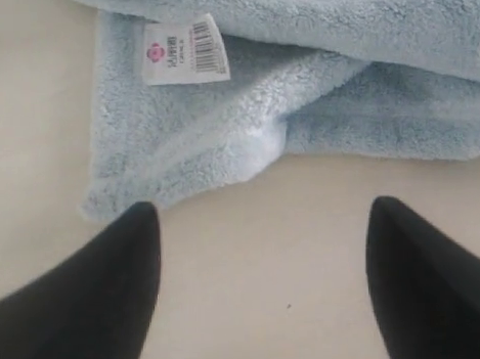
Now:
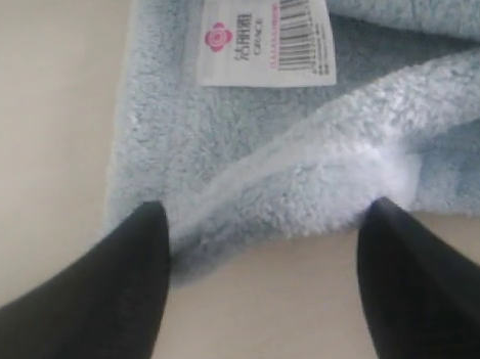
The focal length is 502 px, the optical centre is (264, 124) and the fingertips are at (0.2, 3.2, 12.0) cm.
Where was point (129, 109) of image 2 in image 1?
[100, 104]
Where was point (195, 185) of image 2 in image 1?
[148, 149]
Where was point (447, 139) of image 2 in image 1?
[302, 110]
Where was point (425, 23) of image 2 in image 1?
[278, 39]
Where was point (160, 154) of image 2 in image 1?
[122, 131]
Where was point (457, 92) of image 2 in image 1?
[302, 89]
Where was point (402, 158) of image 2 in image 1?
[274, 130]
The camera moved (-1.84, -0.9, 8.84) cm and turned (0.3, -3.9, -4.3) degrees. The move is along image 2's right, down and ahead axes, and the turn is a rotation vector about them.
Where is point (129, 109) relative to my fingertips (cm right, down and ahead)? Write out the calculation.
Same point in image 1: (100, 104)
Lens distortion: small
Without the rotation = (100, 104) rotated by (-0.3, 3.9, 4.3) degrees = (139, 96)
Shift in y = 96 - 109 = -13 px
Pixels from centre = 96 - 124 = -28 px
Depth = (focal length · move down - pixels from centre · move ahead) / shift = (502 · (-0.9) - (-28) · 8.84) / (-13) = (-451.8 - (-247.52)) / (-13) = -204.28 / (-13) = 15.7 cm
Right of the camera = (x - centre x) · depth / focal length = (129 - 264) · 15.7 / 502 = -4.2 cm
Down from the camera = (y - centre y) · depth / focal length = (109 - 124) · 15.7 / 502 = -0.5 cm
From the fingertips = (right, down, depth) - fingertips = (-4.2, -0.5, 15.7) - (0.2, 3.2, 12.0) = (-4.4, -3.7, 3.7) cm
Between the fingers? no
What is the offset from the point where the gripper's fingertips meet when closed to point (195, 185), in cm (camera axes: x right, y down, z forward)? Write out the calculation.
Same point in image 1: (148, 149)
Lens distortion: small
Without the rotation = (148, 149) rotated by (-0.3, 3.9, 4.3) degrees = (182, 144)
Shift in y = 144 - 185 = -41 px
Pixels from centre = 144 - 124 = 20 px
Depth = (focal length · move down - pixels from centre · move ahead) / shift = (502 · (-0.9) - 20 · 8.84) / (-41) = (-451.8 - 176.8) / (-41) = -628.6 / (-41) = 15.3 cm
Right of the camera = (x - centre x) · depth / focal length = (195 - 264) · 15.3 / 502 = -2.1 cm
Down from the camera = (y - centre y) · depth / focal length = (185 - 124) · 15.3 / 502 = 1.9 cm
From the fingertips = (right, down, depth) - fingertips = (-2.1, 1.9, 15.3) - (0.2, 3.2, 12.0) = (-2.3, -1.3, 3.3) cm
Between the fingers? no
